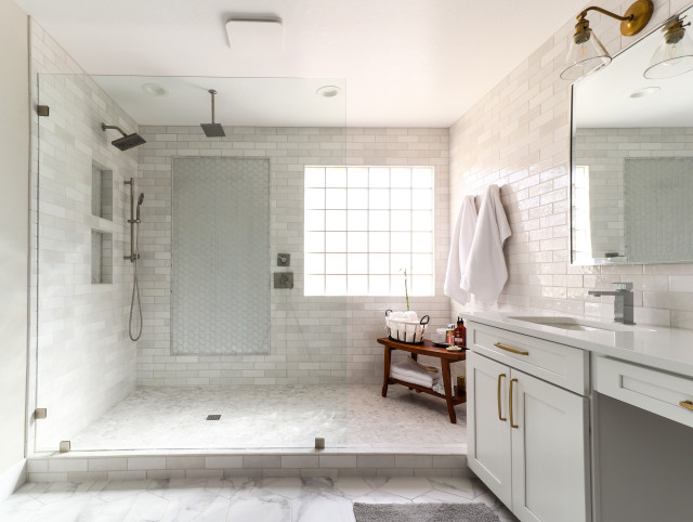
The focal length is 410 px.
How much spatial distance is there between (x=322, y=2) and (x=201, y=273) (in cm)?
166

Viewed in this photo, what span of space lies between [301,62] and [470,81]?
1.27m

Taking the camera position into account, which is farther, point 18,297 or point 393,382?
point 393,382

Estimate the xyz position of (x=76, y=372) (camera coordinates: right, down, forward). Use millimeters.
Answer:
(-1705, 700, 2580)

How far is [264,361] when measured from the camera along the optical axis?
100 inches

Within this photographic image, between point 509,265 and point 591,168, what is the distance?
1.00 metres

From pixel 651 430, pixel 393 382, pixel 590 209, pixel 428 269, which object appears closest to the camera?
pixel 651 430

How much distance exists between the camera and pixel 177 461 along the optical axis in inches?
91.4

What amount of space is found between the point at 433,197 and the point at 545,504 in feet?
9.90

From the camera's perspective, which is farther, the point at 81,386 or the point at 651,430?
the point at 81,386

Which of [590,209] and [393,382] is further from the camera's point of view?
[393,382]

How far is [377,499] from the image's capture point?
212 centimetres

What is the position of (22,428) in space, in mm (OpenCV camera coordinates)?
(-1783, 920, 2248)

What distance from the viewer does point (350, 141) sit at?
4.05m

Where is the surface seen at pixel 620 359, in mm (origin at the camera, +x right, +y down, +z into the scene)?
(853, 305, 1271)

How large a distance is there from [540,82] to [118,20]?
2.50 meters

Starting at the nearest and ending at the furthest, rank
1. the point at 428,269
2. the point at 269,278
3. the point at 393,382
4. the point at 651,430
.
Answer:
the point at 651,430
the point at 269,278
the point at 393,382
the point at 428,269

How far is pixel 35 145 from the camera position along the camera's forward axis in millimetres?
2340

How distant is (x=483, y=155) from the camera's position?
3.32 m

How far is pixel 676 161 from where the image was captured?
160 centimetres

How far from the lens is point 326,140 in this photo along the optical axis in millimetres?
2680

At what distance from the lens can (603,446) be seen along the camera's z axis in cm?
138

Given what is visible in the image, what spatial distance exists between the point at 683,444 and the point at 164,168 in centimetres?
277
